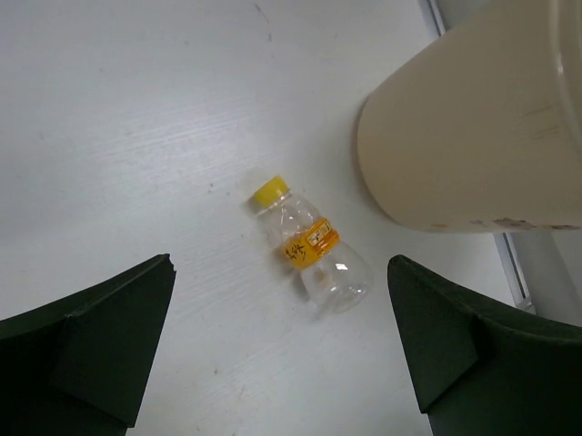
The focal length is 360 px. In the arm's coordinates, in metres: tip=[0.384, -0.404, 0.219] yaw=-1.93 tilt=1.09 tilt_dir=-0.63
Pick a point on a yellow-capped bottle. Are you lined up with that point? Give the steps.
Yellow-capped bottle: pixel (336, 276)
Where the gripper would land if it went straight down: (188, 267)
Gap right in the picture ≈ 0.131 m
Gap up in the picture ≈ -0.010 m
Picture right, in the arm's axes = (cos(yaw), sin(yaw)) = (cos(-1.93), sin(-1.93)) = (-0.352, -0.936)
Picture up, in the arm's axes = (-sin(yaw), cos(yaw)) = (0.936, -0.352)
Move = gap right × picture right + gap up × picture up = 0.131 × (-0.352, -0.936) + (-0.010) × (0.936, -0.352) = (-0.055, -0.119) m
New position = tip + move = (0.384, -0.404) + (-0.055, -0.119) = (0.329, -0.523) m
Distance to move = √((-0.055)² + (-0.119)²) = 0.131 m
Lined up (within 0.02 m)? 0.131 ≥ 0.02, so no
